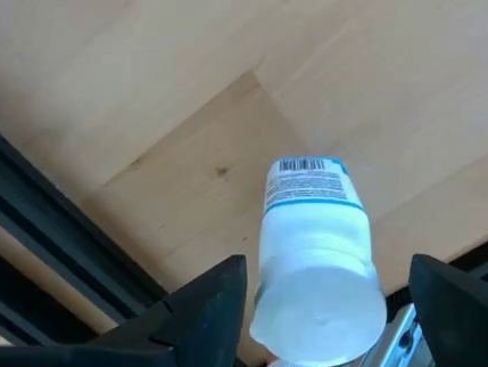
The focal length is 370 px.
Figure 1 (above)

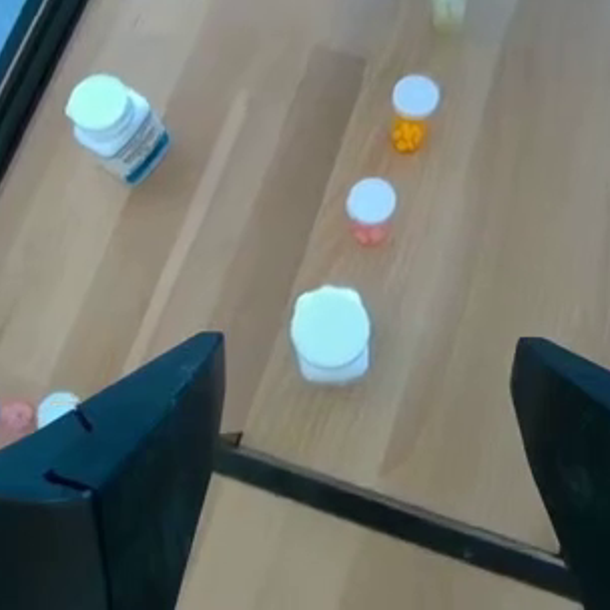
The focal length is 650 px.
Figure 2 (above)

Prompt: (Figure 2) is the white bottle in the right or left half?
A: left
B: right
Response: A

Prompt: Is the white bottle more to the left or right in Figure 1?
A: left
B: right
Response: B

